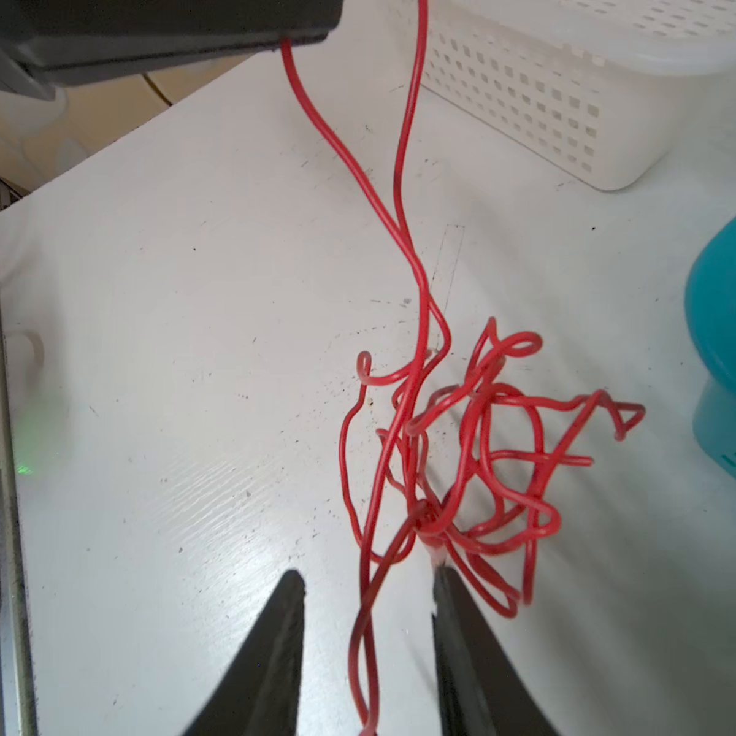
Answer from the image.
Input: Should the camera swing right or left to carry the white basket @ <592, 83> away from the centre of the view?
Output: left
Input: If this photo were flipped vertically, which side would the white basket @ <592, 83> be on, left or right?
Output: right
